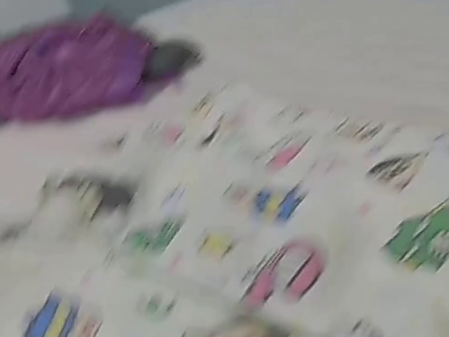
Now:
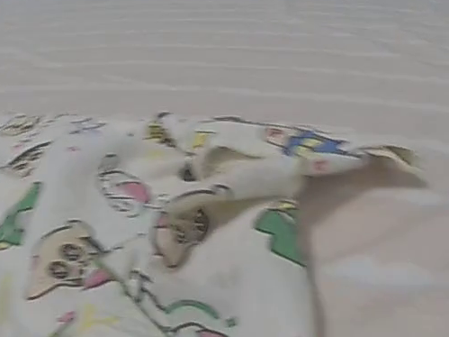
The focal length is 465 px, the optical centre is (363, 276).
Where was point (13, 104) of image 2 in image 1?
[330, 104]
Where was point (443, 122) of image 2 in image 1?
out of view
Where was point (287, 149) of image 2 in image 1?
out of view
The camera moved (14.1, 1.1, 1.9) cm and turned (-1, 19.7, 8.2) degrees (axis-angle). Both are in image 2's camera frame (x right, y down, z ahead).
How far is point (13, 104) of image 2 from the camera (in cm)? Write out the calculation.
In image 1: (330, 104)
Lens distortion: too large to triangulate
Depth by eye ≈ 38.8 cm
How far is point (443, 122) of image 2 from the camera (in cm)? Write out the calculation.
In image 1: out of view, so can't triangulate
Depth by eye ≈ 38.0 cm
